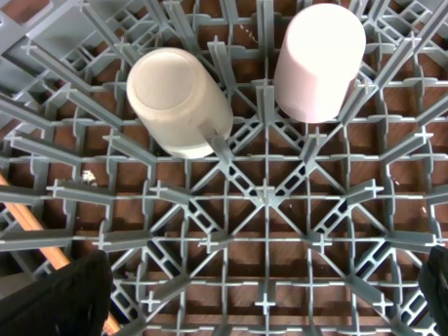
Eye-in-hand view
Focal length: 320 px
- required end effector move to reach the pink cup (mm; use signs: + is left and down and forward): -42, -47, 165
